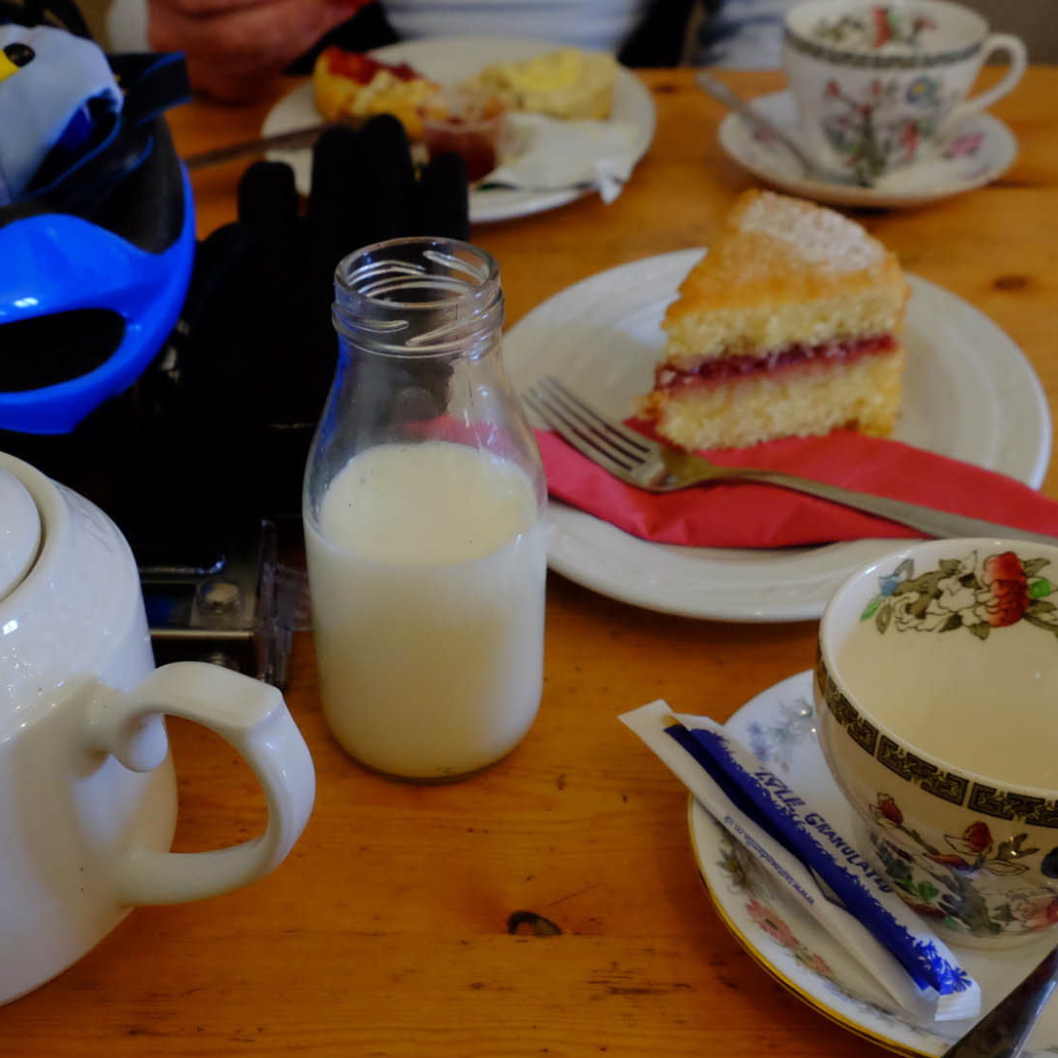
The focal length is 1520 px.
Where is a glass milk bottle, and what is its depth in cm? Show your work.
Location: (423, 520)
Edge pixels: (415, 239), (430, 778)
Span in the image = sqrt((430 - 415)^2 + (778 - 239)^2) = 539 px
Real span ≈ 13.8 cm
Depth = focal length * real span / span in the image = 1520 * 13.8 / 539 = 38.9 cm
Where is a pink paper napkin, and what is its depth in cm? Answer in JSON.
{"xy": [799, 508], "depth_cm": 46.9}
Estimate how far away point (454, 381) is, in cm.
38.5
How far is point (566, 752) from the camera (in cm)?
41.6
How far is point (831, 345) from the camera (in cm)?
57.4
